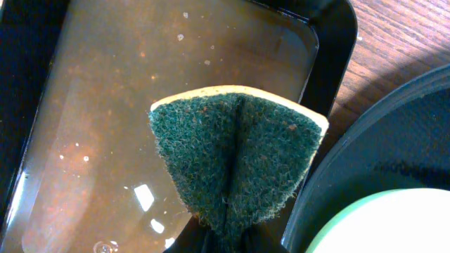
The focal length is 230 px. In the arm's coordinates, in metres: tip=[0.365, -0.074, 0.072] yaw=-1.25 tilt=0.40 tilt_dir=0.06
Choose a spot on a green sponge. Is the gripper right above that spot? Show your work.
Green sponge: at (250, 148)
Where the gripper would land: (224, 207)
Gap right in the image ~ 0.005 m
Gap up in the image ~ 0.029 m
Image right, in the arm's axes = (cos(yaw), sin(yaw)) = (cos(-1.25), sin(-1.25)) = (0.315, -0.949)
Image up, in the arm's axes = (-sin(yaw), cos(yaw)) = (0.949, 0.315)
Move = gap right * image right + gap up * image up = 0.005 * (0.315, -0.949) + 0.029 * (0.949, 0.315) = (0.029, 0.004) m
Target = tip + move = (0.365, -0.074) + (0.029, 0.004) = (0.394, -0.070) m
Distance to move = sqrt(0.029**2 + 0.004**2) = 0.029 m
Lined up (within 0.02 m)? 0.029 >= 0.02, so no
